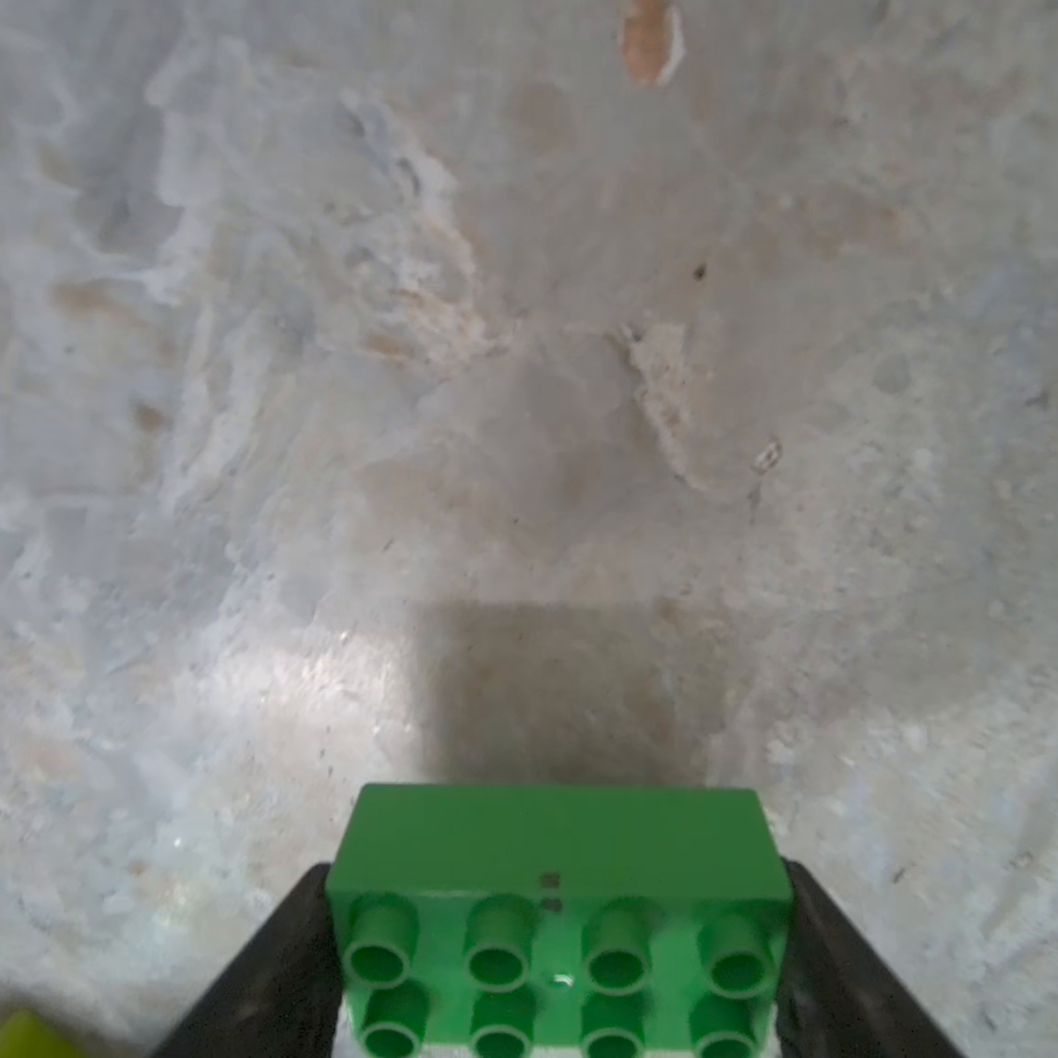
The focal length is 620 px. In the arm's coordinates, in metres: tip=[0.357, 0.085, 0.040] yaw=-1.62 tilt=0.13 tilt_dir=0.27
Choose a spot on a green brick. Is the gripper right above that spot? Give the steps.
Green brick: at (554, 843)
Where the gripper would land: (547, 891)
Error right in the picture: about 0.000 m
Error up in the picture: about 0.014 m
Picture right, in the arm's axes = (cos(yaw), sin(yaw)) = (cos(-1.62), sin(-1.62)) = (-0.049, -0.999)
Picture up, in the arm's axes = (-sin(yaw), cos(yaw)) = (0.999, -0.049)
Move = error right * picture right + error up * picture up = 0.000 * (-0.049, -0.999) + 0.014 * (0.999, -0.049) = (0.014, -0.001) m
Goal = tip + move = (0.357, 0.085) + (0.014, -0.001) = (0.371, 0.084) m
Length of the move = sqrt(0.014^2 + (-0.001)^2) = 0.014 m
Lined up (within 0.02 m)? 0.014 < 0.02, so yes
